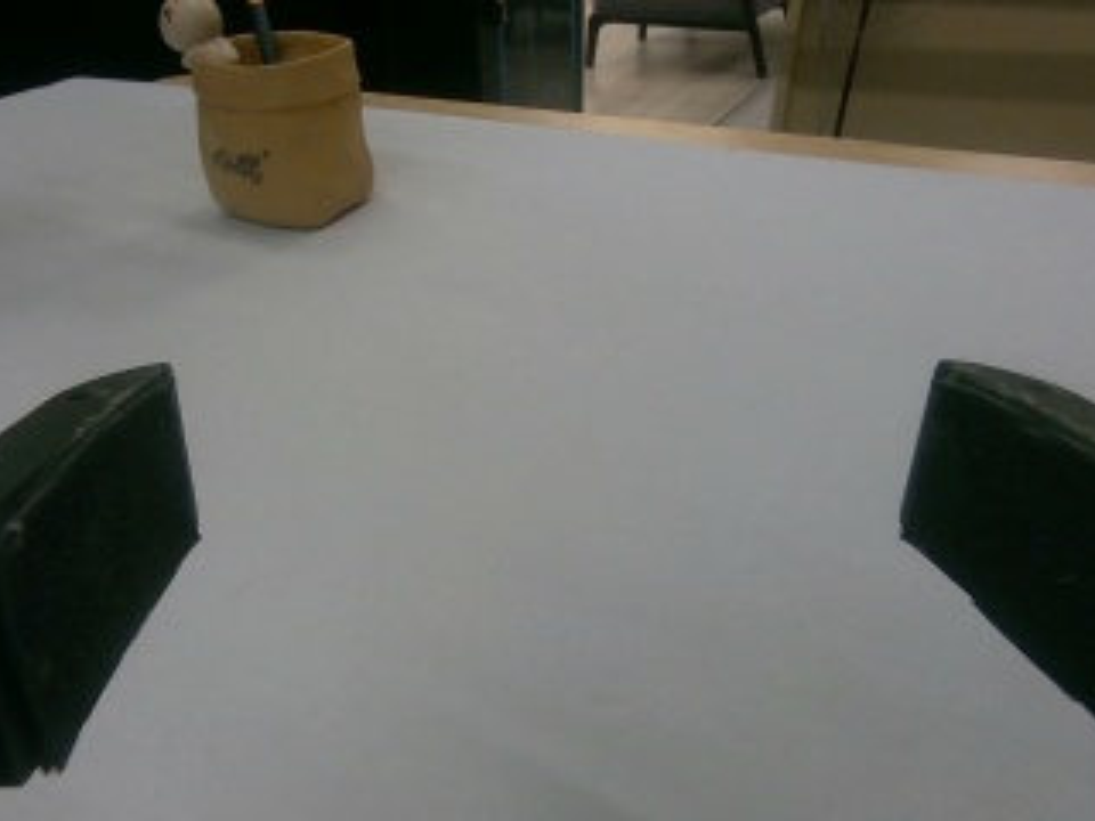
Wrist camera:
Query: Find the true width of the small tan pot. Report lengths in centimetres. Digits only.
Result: 7.9
